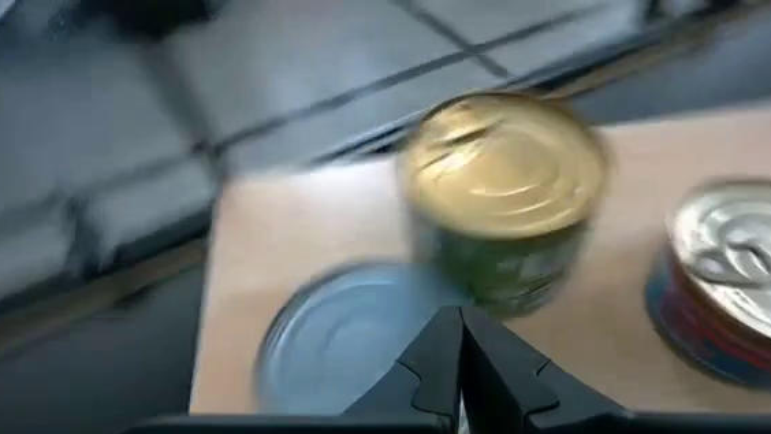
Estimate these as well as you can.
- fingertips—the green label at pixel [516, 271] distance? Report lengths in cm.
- 7.5 cm
